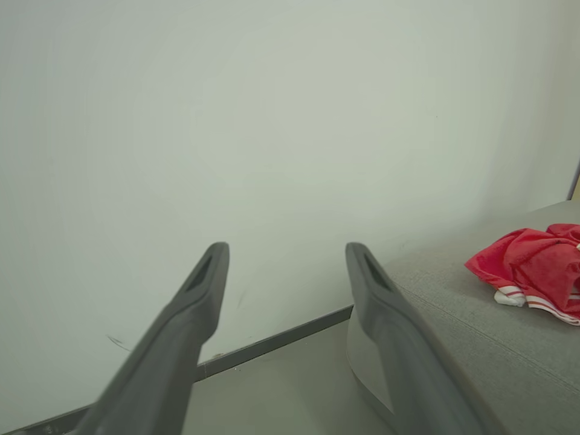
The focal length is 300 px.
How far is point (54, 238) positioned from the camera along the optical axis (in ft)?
1.54

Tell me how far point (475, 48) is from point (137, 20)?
836 mm

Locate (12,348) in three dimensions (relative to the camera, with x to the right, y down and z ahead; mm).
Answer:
(-482, 226, 473)

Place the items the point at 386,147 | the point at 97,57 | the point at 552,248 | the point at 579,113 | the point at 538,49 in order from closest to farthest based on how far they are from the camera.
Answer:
the point at 552,248 < the point at 97,57 < the point at 386,147 < the point at 538,49 < the point at 579,113

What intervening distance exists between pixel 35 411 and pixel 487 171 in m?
1.40

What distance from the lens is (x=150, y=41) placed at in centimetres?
45.9

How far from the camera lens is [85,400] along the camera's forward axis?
1.840ft

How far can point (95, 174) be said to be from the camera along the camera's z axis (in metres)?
0.47

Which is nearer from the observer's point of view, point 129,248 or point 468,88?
point 129,248

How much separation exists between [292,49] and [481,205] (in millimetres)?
926

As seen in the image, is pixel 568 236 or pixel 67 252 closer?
pixel 568 236

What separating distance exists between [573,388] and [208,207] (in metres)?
0.60

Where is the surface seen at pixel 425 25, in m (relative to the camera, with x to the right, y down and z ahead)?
(0.319, -0.455, 0.686)

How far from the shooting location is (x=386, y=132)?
74.0 cm

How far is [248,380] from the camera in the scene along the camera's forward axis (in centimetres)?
68.9

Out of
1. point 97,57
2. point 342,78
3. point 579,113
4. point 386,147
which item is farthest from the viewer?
point 579,113

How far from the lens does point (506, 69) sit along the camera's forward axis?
0.89m

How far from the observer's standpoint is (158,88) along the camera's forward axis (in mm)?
484

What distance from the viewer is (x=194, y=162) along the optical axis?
0.55 metres

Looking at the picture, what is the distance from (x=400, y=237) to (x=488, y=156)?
0.45 metres

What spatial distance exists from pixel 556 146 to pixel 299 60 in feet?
4.35

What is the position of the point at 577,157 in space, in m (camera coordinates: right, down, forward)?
(1.448, -0.306, 1.392)

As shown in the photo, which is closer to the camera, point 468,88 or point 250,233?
point 250,233
